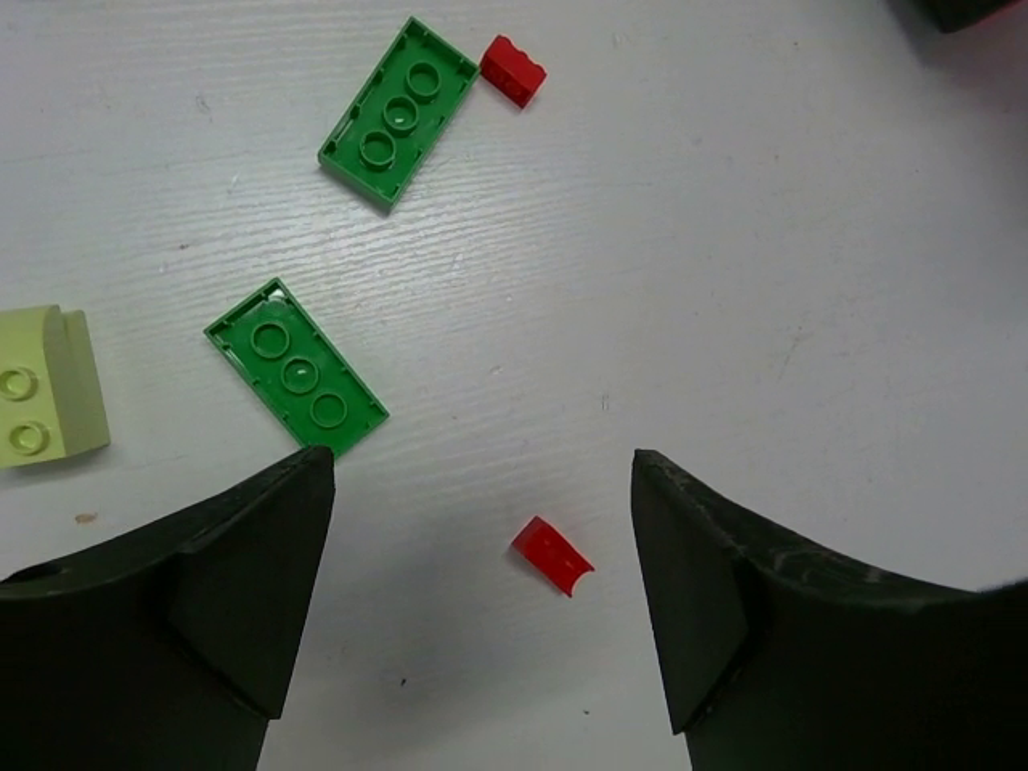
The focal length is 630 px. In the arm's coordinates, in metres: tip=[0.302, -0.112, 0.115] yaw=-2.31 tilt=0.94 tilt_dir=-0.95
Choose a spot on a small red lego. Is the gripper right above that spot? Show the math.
Small red lego: at (508, 68)
Spot straight below the gripper: (416, 441)
Offset right in the picture ≈ 0.030 m
Offset up in the picture ≈ 0.142 m
Picture right, in the arm's axes = (cos(yaw), sin(yaw)) = (cos(-2.31), sin(-2.31)) = (-0.674, -0.739)
Picture up, in the arm's axes = (-sin(yaw), cos(yaw)) = (0.739, -0.674)
Move = offset right × picture right + offset up × picture up = 0.030 × (-0.674, -0.739) + 0.142 × (0.739, -0.674) = (0.085, -0.118) m
Target = tip + move = (0.302, -0.112) + (0.085, -0.118) = (0.387, -0.230) m
Length of the move = √(0.085² + (-0.118)²) = 0.145 m
Lined up (within 0.02 m)? 0.145 ≥ 0.02, so no
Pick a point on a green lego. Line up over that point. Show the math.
Green lego: at (415, 89)
Spot straight below the gripper: (416, 441)
Offset right in the picture ≈ -0.004 m
Offset up in the picture ≈ 0.134 m
Picture right, in the arm's axes = (cos(yaw), sin(yaw)) = (cos(-2.31), sin(-2.31)) = (-0.674, -0.739)
Picture up, in the arm's axes = (-sin(yaw), cos(yaw)) = (0.739, -0.674)
Move = offset right × picture right + offset up × picture up = -0.004 × (-0.674, -0.739) + 0.134 × (0.739, -0.674) = (0.102, -0.087) m
Target = tip + move = (0.302, -0.112) + (0.102, -0.087) = (0.404, -0.199) m
Length of the move = √(0.102² + (-0.087)²) = 0.134 m
Lined up to begin with (within 0.02 m)? 0.134 ≥ 0.02, so no
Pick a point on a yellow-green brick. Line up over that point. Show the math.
Yellow-green brick: at (52, 402)
Spot straight below the gripper: (416, 441)
Offset right in the picture ≈ -0.113 m
Offset up in the picture ≈ 0.014 m
Picture right, in the arm's axes = (cos(yaw), sin(yaw)) = (cos(-2.31), sin(-2.31)) = (-0.674, -0.739)
Picture up, in the arm's axes = (-sin(yaw), cos(yaw)) = (0.739, -0.674)
Move = offset right × picture right + offset up × picture up = -0.113 × (-0.674, -0.739) + 0.014 × (0.739, -0.674) = (0.087, 0.074) m
Target = tip + move = (0.302, -0.112) + (0.087, 0.074) = (0.389, -0.038) m
Length of the move = √(0.087² + 0.074²) = 0.114 m
Lined up to begin with (within 0.02 m)? 0.114 ≥ 0.02, so no
